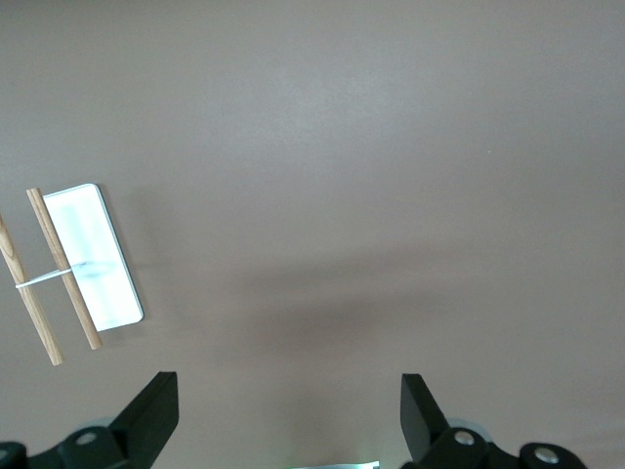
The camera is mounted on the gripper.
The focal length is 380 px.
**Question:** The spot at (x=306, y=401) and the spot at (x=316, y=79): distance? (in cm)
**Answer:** The distance from the spot at (x=306, y=401) to the spot at (x=316, y=79) is 52.9 cm.

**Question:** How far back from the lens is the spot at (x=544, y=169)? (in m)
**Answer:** The camera is separated from the spot at (x=544, y=169) by 0.562 m.

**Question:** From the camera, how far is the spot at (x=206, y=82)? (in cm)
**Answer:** In this image, the depth of the spot at (x=206, y=82) is roughly 55.7 cm.

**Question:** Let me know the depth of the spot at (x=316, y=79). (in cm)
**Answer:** Seen from the camera, the spot at (x=316, y=79) lies at a depth of 55.0 cm.

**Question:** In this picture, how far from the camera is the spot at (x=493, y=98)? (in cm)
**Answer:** From where the picture was taken, the spot at (x=493, y=98) is about 54.5 cm away.

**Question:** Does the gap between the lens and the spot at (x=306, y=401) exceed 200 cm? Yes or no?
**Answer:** no

